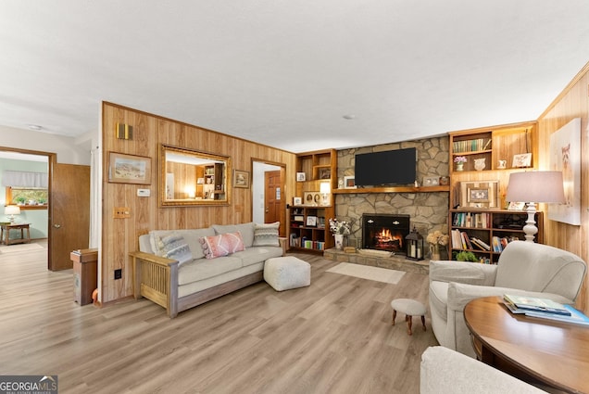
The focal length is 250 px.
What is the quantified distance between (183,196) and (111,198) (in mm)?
1020

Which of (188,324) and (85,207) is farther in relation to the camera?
(85,207)

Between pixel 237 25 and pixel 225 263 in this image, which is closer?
pixel 237 25

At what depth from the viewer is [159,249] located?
3.16 m

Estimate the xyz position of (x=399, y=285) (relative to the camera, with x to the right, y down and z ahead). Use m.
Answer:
(1.63, 1.36, 3.86)

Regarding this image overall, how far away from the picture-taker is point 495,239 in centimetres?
398

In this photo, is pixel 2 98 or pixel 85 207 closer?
pixel 2 98

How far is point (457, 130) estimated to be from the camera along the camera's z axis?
427 cm

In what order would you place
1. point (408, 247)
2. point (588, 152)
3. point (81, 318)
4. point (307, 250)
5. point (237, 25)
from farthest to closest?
point (307, 250) → point (408, 247) → point (81, 318) → point (588, 152) → point (237, 25)

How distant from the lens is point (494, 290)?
181cm

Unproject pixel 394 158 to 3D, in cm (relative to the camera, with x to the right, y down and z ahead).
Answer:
(203, -77, 509)

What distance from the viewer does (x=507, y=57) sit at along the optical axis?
212 centimetres

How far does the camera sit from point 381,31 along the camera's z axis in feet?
5.89

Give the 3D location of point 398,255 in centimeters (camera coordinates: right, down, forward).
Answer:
(212, 119, 509)

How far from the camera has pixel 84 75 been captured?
97.0 inches

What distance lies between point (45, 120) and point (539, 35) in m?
6.00

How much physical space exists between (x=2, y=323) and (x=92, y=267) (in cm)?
85

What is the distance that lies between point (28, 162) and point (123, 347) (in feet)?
29.6

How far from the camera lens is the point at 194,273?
2979 mm

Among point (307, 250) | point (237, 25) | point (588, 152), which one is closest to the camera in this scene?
point (237, 25)

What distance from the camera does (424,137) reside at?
15.6ft

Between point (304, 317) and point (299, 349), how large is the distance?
1.99 ft

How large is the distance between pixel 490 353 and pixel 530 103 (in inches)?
129
